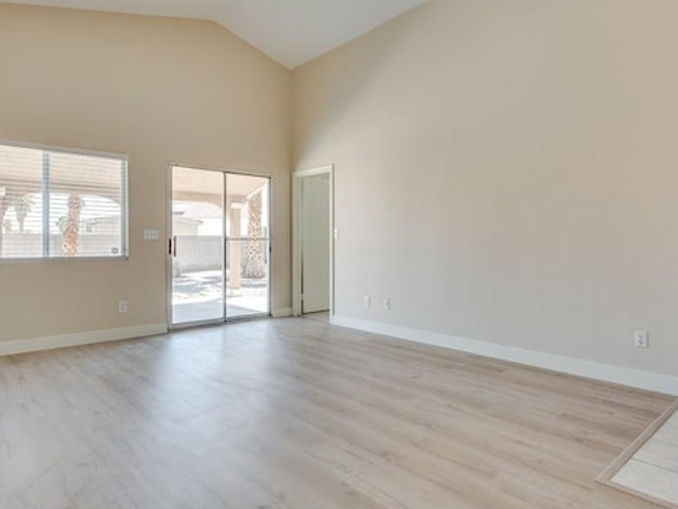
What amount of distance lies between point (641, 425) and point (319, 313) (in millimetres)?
4595

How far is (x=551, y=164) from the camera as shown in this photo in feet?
12.9

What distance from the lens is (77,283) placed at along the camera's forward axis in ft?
15.1

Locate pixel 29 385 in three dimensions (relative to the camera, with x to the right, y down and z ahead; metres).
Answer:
(-2.46, 1.03, 3.29)

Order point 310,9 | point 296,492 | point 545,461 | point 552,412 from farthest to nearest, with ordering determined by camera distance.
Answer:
point 310,9 → point 552,412 → point 545,461 → point 296,492

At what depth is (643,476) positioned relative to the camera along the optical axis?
2.19 meters

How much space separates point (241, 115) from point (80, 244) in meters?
2.73

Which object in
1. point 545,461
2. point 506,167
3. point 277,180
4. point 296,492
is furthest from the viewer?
point 277,180

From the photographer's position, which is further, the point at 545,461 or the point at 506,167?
the point at 506,167

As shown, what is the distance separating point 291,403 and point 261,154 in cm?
415

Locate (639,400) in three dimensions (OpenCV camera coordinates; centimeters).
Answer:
(214, 105, 322)

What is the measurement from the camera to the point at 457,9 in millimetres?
4569

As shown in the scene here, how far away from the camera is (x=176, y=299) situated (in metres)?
5.42

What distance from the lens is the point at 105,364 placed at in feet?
12.8

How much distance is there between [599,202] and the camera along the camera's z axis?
368 cm

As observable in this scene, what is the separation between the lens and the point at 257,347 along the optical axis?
15.2 ft

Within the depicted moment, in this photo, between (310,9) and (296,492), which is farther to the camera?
(310,9)

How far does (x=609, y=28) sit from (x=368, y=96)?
2.63 metres

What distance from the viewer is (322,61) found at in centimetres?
612

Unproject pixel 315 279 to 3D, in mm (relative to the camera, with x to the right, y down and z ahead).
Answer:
(-396, 393, 6912)

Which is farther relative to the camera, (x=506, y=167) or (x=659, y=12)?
(x=506, y=167)

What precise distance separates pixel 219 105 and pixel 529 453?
5246mm

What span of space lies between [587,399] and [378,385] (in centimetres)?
150
